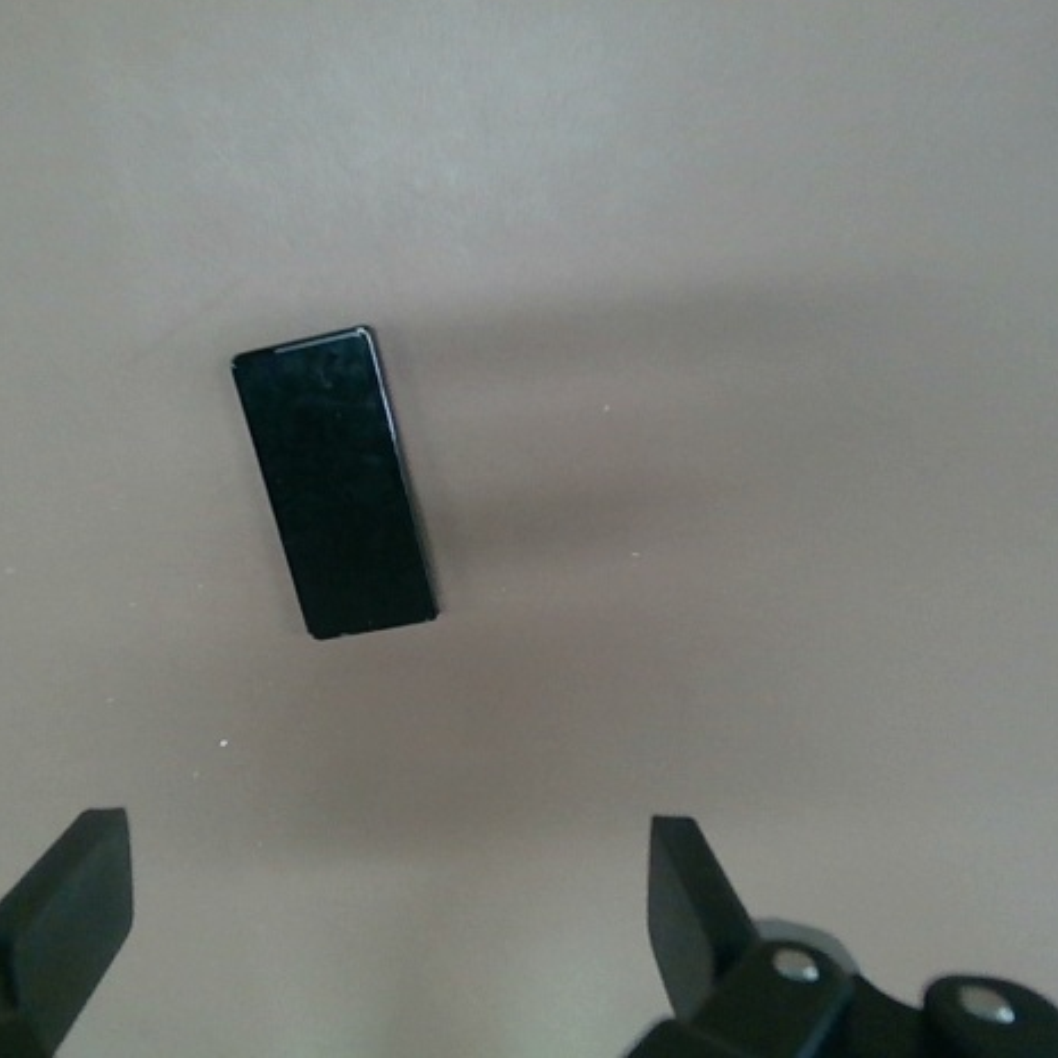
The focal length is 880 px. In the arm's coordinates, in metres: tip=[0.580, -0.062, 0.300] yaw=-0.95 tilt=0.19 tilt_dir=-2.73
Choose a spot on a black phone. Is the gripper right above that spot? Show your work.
Black phone: at (317, 403)
Going straight down, the gripper lands at: (451, 457)
Offset right in the image ~ -0.066 m
Offset up in the image ~ 0.030 m
Image right, in the arm's axes = (cos(yaw), sin(yaw)) = (cos(-0.95), sin(-0.95)) = (0.582, -0.813)
Image up, in the arm's axes = (-sin(yaw), cos(yaw)) = (0.813, 0.582)
Move = offset right * image right + offset up * image up = -0.066 * (0.582, -0.813) + 0.030 * (0.813, 0.582) = (-0.014, 0.071) m
Target = tip + move = (0.580, -0.062) + (-0.014, 0.071) = (0.566, 0.009) m
Distance to move = sqrt((-0.014)**2 + 0.071**2) = 0.072 m
Lined up (within 0.02 m)? 0.072 >= 0.02, so no
